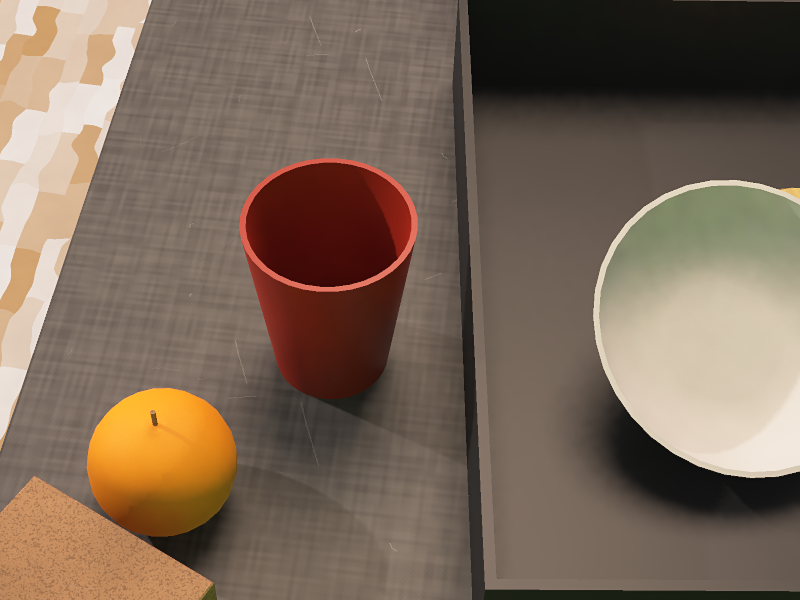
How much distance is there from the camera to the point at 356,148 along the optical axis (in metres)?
0.91

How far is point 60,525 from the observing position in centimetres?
66.0

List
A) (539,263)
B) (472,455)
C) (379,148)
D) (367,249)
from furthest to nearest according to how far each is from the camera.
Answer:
(379,148), (539,263), (367,249), (472,455)

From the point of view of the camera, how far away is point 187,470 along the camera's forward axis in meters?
0.69

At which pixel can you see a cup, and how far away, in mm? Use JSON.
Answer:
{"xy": [329, 247], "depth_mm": 792}

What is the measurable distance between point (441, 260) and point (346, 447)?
0.14 m

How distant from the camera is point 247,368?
0.80 metres

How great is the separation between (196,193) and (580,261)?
0.23 metres

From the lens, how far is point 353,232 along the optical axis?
782mm

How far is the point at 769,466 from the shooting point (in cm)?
74.4

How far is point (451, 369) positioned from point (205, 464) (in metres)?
0.17

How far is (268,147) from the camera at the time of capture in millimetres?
908

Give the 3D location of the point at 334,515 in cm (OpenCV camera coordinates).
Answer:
(-3.3, 11.0, 74.7)

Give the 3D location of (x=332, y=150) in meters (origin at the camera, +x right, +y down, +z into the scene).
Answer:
(-0.042, -0.092, 0.908)

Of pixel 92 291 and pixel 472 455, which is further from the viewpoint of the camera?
pixel 92 291

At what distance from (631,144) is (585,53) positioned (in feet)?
0.21

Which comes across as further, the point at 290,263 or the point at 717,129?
the point at 717,129

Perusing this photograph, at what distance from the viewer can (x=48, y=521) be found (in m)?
0.66
